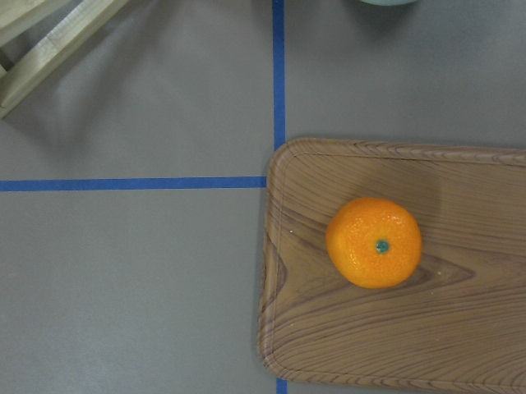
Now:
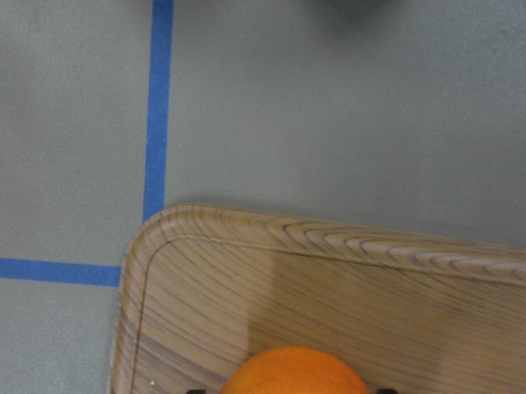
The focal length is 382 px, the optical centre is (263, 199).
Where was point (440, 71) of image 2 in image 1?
[428, 58]
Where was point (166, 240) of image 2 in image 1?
[293, 156]
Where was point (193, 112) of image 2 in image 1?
[298, 89]
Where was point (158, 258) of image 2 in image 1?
[289, 166]
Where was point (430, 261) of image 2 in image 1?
[430, 155]
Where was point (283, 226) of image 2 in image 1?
[354, 144]
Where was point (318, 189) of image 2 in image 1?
[368, 125]
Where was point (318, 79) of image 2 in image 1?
[364, 66]
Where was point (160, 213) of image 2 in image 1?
[286, 143]
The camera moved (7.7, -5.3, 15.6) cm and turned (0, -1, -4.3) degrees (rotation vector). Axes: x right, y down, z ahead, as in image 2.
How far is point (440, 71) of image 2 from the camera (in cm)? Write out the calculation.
In image 1: (428, 58)
Lens distortion: small
Corrected for the turn = (428, 58) rotated by (0, 1, 4.3) degrees = (446, 70)
Disparity in x = 446 - 440 = 6 px, too small to triangulate
Estimated depth ~ 17.7 cm
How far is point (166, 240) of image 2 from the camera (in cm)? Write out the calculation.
In image 1: (293, 156)
Lens distortion: small
Corrected for the turn = (293, 156) rotated by (0, 1, 4.3) degrees = (303, 159)
Disparity in x = 303 - 166 = 137 px
Pixels from centre = 303 - 263 = 40 px
Depth = (focal length * move right - pixels from centre * move ahead) / disparity = (382 * 7.7 - 40 * 15.6) / 137 = (2941.4 - 624) / 137 = 2317.4 / 137 = 16.9 cm
